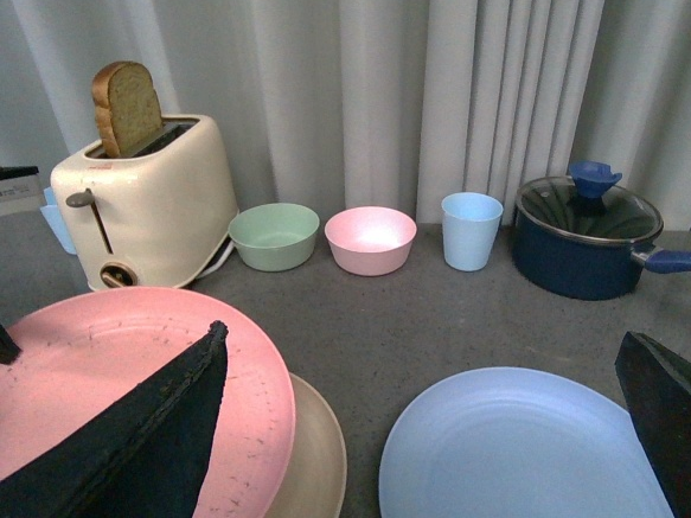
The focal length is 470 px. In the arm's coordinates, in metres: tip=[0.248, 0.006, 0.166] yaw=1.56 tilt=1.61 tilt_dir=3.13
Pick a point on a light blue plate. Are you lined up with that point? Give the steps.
Light blue plate: at (522, 448)
Where the gripper would land if lowered straight down: below the picture
Error right in the picture ≈ 0.098 m
Error up in the picture ≈ 0.179 m
Picture right, in the arm's axes = (cos(yaw), sin(yaw)) = (cos(1.56), sin(1.56)) = (0.011, 1.000)
Picture up, in the arm's axes = (-sin(yaw), cos(yaw)) = (-1.000, 0.011)
Move = error right · picture right + error up · picture up = 0.098 · (0.011, 1.000) + 0.179 · (-1.000, 0.011) = (-0.178, 0.100) m
Target = tip + move = (0.248, 0.006) + (-0.178, 0.100) = (0.070, 0.106) m
Distance to move = √((-0.178)² + 0.100²) = 0.204 m
Lined up (within 0.02 m)? 0.204 ≥ 0.02, so no
